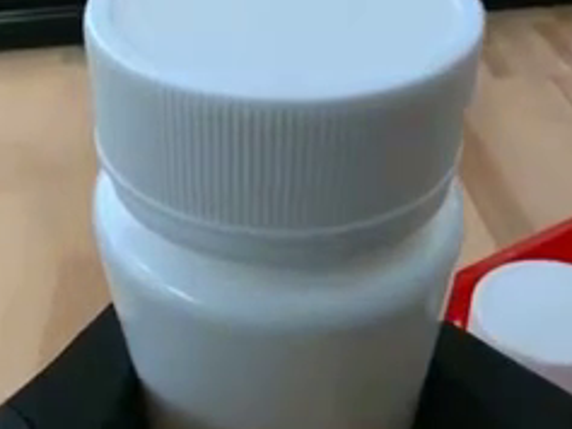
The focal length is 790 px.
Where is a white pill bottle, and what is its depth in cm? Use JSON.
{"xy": [281, 39], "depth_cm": 6.2}
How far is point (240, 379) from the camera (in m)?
0.072
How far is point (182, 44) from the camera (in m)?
0.062
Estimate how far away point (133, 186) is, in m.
0.066
